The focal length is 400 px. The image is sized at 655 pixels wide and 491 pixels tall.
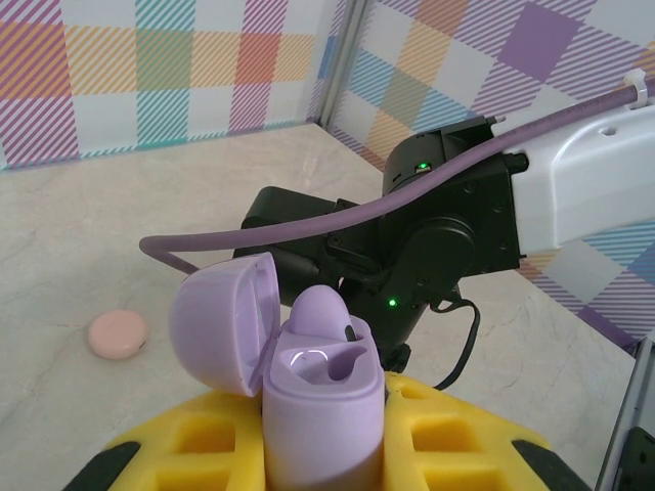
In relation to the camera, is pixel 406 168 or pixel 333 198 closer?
pixel 406 168

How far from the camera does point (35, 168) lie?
0.529 meters

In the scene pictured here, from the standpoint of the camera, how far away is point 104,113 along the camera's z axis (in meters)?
0.574

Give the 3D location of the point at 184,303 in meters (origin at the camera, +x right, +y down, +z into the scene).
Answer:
(-0.022, 0.009, 0.064)

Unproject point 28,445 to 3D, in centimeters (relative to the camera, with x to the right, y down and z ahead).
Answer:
(-22.0, 14.9, 29.9)

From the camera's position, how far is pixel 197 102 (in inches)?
26.50

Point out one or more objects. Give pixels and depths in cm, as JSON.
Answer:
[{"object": "open purple charging case", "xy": [325, 404], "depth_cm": 5.8}]

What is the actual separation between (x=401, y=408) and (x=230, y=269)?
0.038 m

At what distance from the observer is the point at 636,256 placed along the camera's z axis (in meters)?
0.607

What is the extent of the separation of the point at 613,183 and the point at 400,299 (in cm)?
11.0

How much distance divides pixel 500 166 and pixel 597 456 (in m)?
0.434

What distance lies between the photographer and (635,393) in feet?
1.733

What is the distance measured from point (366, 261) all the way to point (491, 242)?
63 mm

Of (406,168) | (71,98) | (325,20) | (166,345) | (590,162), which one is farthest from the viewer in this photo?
(325,20)

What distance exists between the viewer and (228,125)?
75.3cm

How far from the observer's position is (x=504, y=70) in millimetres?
656

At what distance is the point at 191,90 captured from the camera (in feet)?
2.143

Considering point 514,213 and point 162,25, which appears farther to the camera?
point 162,25
